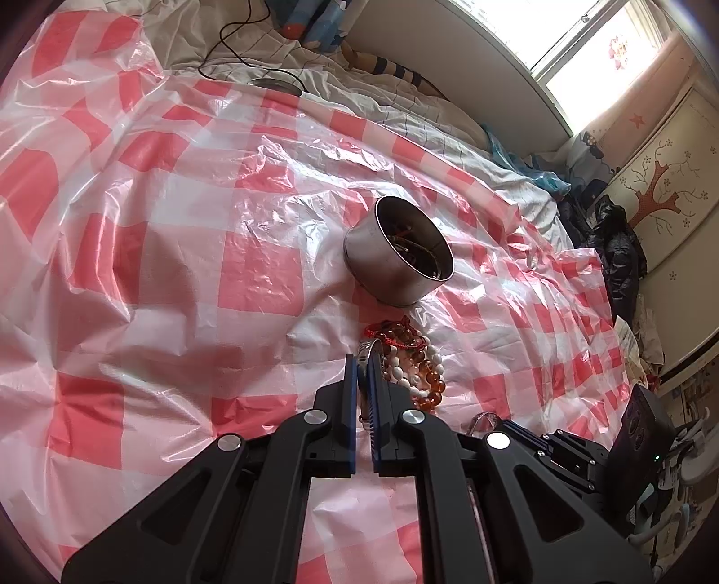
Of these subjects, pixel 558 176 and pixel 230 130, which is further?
pixel 558 176

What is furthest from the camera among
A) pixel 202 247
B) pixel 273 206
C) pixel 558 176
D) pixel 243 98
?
pixel 558 176

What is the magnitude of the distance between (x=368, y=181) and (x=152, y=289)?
274 mm

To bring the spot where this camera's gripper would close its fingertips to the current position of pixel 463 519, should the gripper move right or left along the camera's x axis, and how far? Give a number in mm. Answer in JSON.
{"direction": "right", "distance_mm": 22}

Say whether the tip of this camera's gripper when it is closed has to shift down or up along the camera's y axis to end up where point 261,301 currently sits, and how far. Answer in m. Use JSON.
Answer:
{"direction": "up", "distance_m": 0.029}

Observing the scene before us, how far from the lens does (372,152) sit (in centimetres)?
36.9

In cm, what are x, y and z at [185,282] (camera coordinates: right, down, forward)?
(-10.0, -0.6, 14.0)

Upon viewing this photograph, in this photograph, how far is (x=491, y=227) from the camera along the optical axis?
0.507 meters

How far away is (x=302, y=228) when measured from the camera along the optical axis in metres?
0.216

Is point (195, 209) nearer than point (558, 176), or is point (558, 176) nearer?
point (195, 209)

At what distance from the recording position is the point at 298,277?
0.625 feet

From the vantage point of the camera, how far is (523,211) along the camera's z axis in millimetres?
700

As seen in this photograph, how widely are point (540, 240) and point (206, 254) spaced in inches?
31.12

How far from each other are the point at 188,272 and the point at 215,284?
19 millimetres

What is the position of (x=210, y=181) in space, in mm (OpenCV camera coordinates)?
(-117, -88, 185)

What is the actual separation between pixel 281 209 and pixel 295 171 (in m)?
0.073

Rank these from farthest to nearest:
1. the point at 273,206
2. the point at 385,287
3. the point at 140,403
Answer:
1. the point at 385,287
2. the point at 273,206
3. the point at 140,403

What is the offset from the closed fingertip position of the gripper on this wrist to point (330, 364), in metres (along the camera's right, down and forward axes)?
(-0.018, 0.013, 0.051)

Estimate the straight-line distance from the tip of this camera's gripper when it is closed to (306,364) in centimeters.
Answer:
5.6

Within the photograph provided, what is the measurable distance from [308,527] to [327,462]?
0.096 metres

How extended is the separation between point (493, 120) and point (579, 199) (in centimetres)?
57.3

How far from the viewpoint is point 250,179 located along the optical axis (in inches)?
8.38

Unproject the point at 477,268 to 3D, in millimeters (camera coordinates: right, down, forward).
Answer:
(180, -36, 387)

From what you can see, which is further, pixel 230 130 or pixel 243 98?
pixel 243 98

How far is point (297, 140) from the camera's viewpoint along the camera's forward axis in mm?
284

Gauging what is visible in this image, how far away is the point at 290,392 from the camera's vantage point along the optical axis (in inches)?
6.28

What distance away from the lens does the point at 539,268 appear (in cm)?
57.2
